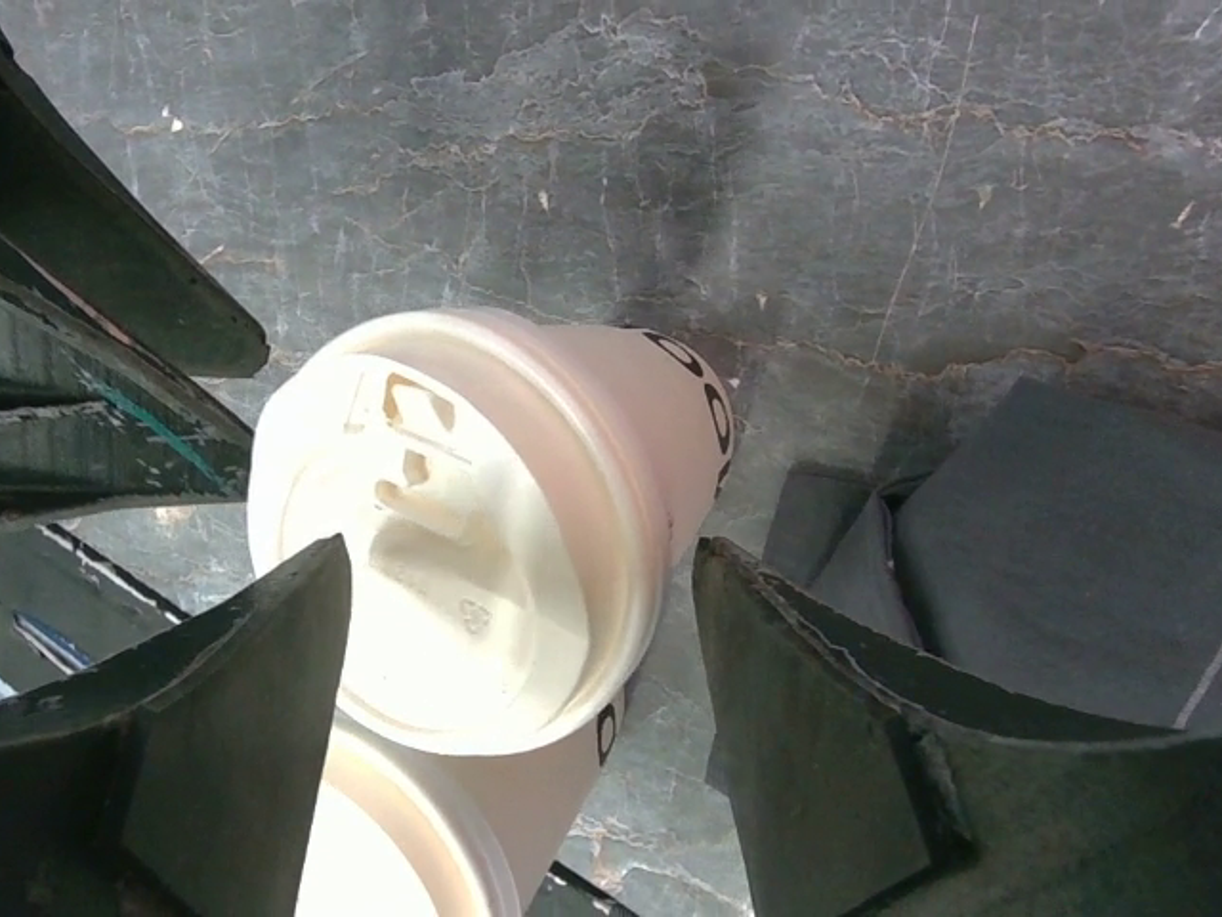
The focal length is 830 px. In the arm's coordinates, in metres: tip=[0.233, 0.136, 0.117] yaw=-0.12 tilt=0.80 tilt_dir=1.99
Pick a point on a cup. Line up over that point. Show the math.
Cup: pixel (506, 447)
Where the gripper would land: (519, 554)
Offset right in the image ~ 0.006 m
Offset up in the image ~ 0.023 m
Image right, in the arm's axes = (cos(yaw), sin(yaw)) = (cos(-0.12), sin(-0.12)) = (0.993, -0.120)
Image up, in the arm's axes = (-sin(yaw), cos(yaw)) = (0.120, 0.993)
Move = offset right * image right + offset up * image up = 0.006 * (0.993, -0.120) + 0.023 * (0.120, 0.993) = (0.009, 0.022) m
Goal = tip + move = (0.233, 0.136) + (0.009, 0.022) = (0.242, 0.158) m
Distance to move = sqrt(0.009**2 + 0.022**2) = 0.024 m
Lined up before the move (within 0.02 m)? 0.024 >= 0.02, so no
